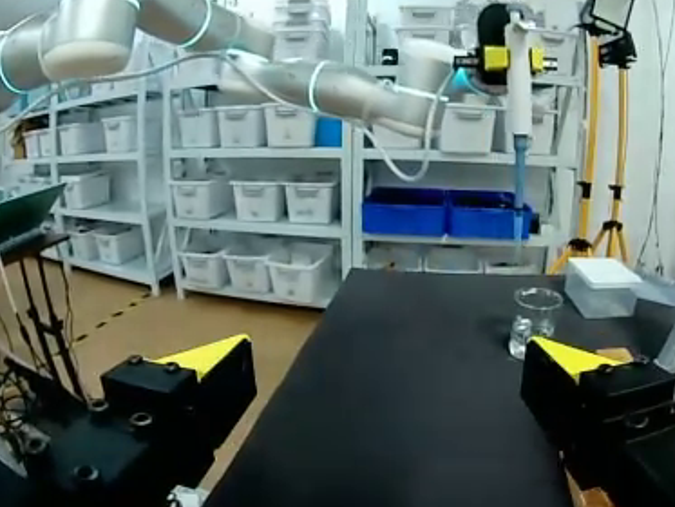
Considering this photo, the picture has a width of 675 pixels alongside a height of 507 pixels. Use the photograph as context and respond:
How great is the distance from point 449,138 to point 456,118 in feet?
0.344

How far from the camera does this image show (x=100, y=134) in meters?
2.489

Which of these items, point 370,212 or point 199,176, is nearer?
point 370,212

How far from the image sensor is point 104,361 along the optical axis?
5.466 ft

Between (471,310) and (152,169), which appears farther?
(152,169)

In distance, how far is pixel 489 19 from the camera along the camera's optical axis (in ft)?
1.273

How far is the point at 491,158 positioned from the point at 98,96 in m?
2.683

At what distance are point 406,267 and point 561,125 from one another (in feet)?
4.041

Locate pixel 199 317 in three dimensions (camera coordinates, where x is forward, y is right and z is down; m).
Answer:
(2.175, -0.829, 0.395)

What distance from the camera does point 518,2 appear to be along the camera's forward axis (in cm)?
182.4

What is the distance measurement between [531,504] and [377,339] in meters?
0.325

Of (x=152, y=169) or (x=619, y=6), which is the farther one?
(x=152, y=169)

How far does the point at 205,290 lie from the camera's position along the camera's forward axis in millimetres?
2358

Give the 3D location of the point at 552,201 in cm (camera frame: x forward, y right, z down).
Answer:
(208.6, 132.9, -29.8)

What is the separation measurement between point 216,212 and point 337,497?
2179 millimetres

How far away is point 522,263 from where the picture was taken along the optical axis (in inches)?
85.82

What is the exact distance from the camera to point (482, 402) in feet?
1.241

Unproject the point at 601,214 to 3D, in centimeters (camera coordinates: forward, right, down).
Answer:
(204.2, 170.2, -21.3)

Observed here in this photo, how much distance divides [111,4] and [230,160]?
7.556 feet

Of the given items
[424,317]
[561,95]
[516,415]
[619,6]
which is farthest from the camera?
[561,95]

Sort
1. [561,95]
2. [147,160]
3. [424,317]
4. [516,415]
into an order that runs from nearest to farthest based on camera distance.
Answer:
[516,415], [424,317], [561,95], [147,160]

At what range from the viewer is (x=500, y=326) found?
0.536 m

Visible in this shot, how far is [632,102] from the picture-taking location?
1.797 metres
